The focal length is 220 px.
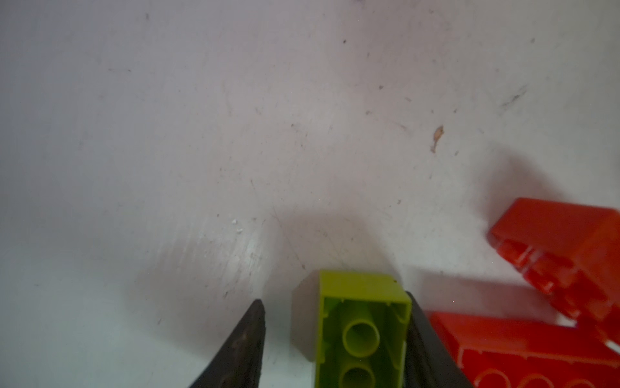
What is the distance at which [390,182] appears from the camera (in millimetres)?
93

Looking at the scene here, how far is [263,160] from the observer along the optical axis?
0.305 feet

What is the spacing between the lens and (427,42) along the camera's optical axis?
8.9cm

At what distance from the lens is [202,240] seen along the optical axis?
9.6 centimetres

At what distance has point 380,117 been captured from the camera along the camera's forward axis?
91mm

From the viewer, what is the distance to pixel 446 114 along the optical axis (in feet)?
0.297

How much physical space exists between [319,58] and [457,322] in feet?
0.385

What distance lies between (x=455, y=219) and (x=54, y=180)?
17.5 centimetres

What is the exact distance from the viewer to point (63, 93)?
9.2 cm

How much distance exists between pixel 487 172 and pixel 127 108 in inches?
6.09

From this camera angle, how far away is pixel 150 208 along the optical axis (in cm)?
9.5

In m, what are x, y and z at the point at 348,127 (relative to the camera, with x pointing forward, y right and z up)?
(0.091, 0.015, 0.025)

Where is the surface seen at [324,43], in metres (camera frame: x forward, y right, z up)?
(0.089, 0.005, 0.056)

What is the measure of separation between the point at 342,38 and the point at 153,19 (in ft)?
0.256

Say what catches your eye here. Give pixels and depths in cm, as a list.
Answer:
- lime lego (364, 335): 8.2 cm
